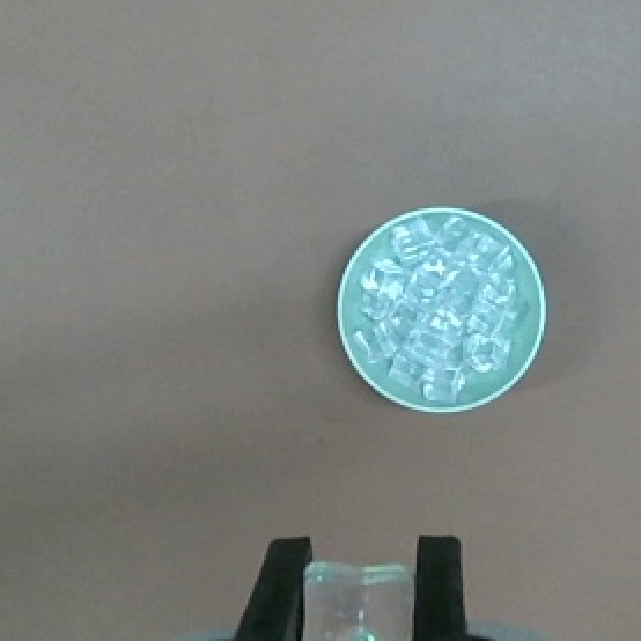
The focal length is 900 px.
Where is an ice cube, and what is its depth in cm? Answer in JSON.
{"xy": [359, 625], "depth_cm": 14.1}
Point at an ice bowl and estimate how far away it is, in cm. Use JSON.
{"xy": [440, 308], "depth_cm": 58.9}
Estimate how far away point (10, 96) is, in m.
0.622
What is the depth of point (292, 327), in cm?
63.4
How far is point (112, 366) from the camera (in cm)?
64.3
